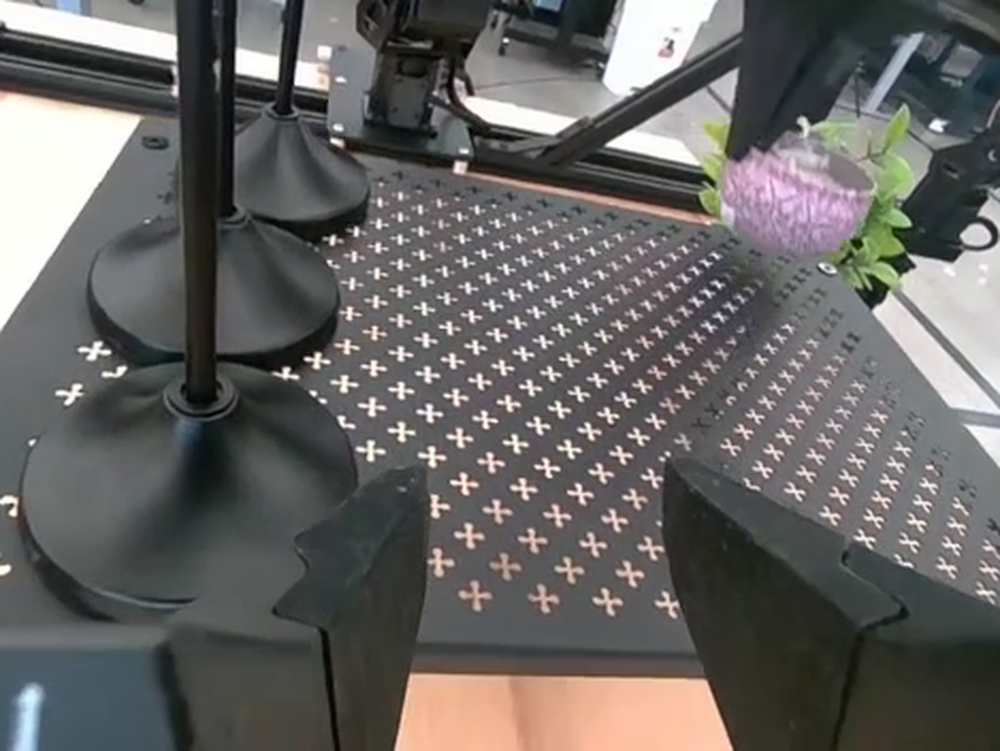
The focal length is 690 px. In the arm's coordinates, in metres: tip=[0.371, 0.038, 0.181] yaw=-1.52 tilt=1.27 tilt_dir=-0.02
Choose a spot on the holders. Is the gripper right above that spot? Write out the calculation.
Holders: pixel (195, 485)
Where the gripper would land: (473, 680)
Offset right in the picture ≈ -0.061 m
Offset up in the picture ≈ 0.018 m
Picture right, in the arm's axes = (cos(yaw), sin(yaw)) = (cos(-1.52), sin(-1.52)) = (0.051, -0.999)
Picture up, in the arm's axes = (-sin(yaw), cos(yaw)) = (0.999, 0.051)
Move = offset right · picture right + offset up · picture up = -0.061 · (0.051, -0.999) + 0.018 · (0.999, 0.051) = (0.015, 0.062) m
Goal = tip + move = (0.371, 0.038) + (0.015, 0.062) = (0.386, 0.100) m
Distance to move = √(0.015² + 0.062²) = 0.064 m
Lined up (within 0.02 m)? 0.064 ≥ 0.02, so no
